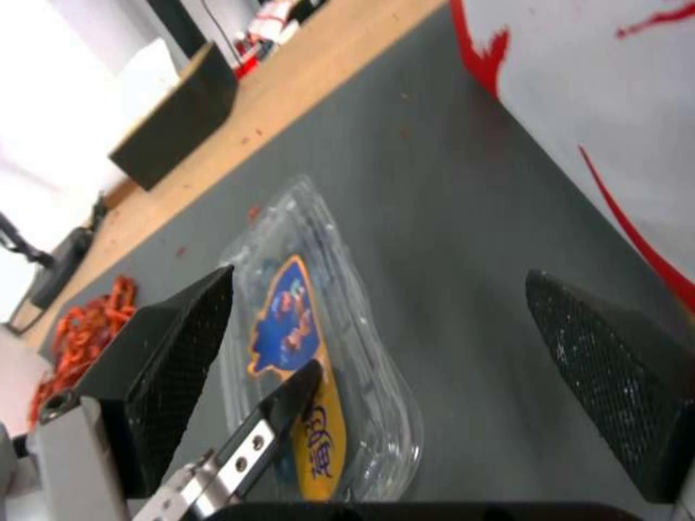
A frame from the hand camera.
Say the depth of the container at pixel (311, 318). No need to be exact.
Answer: 27cm.
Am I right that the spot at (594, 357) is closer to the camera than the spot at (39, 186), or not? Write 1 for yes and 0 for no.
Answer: 1
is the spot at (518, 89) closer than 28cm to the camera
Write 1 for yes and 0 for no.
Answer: 1
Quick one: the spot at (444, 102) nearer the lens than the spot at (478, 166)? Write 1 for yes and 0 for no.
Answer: 0
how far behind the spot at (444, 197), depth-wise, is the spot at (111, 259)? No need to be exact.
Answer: 38cm.
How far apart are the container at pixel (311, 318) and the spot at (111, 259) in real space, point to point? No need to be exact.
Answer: 54cm.
